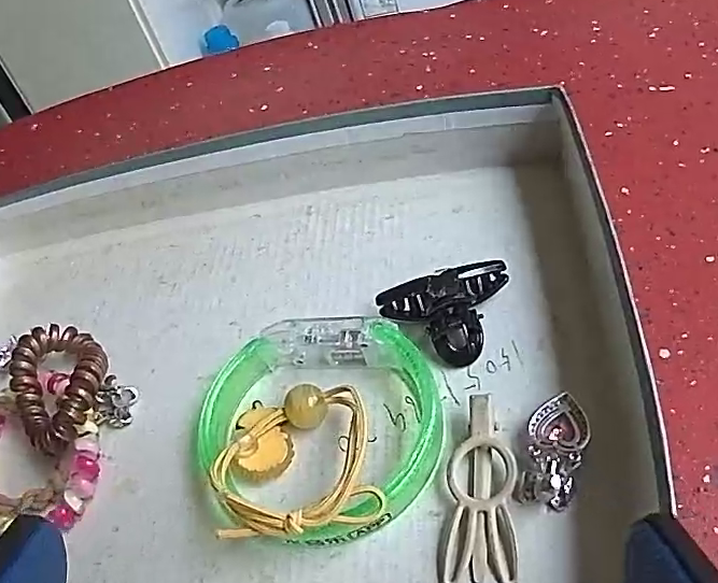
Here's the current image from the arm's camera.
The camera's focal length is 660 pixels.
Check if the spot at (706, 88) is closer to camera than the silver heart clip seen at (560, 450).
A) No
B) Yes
A) No
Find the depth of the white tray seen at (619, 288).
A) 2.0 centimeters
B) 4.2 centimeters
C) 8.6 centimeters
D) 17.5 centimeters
D) 17.5 centimeters
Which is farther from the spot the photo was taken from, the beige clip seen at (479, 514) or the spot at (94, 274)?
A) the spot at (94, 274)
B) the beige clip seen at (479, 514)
A) the spot at (94, 274)
